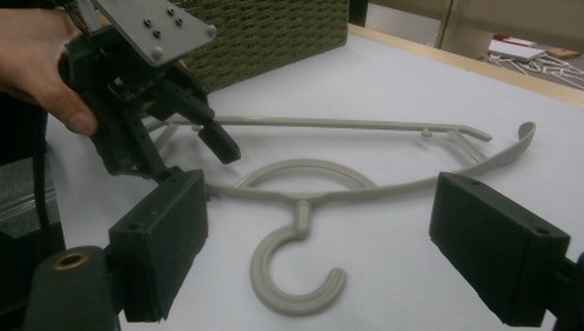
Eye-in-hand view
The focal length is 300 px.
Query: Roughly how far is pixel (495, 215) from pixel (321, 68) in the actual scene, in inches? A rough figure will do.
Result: 16
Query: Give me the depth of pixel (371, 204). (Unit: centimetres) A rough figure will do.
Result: 24
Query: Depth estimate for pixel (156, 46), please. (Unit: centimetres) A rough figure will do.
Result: 17
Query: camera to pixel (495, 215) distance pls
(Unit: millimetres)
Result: 77
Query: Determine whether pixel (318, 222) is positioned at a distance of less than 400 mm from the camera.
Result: Yes
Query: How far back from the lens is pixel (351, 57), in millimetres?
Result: 467
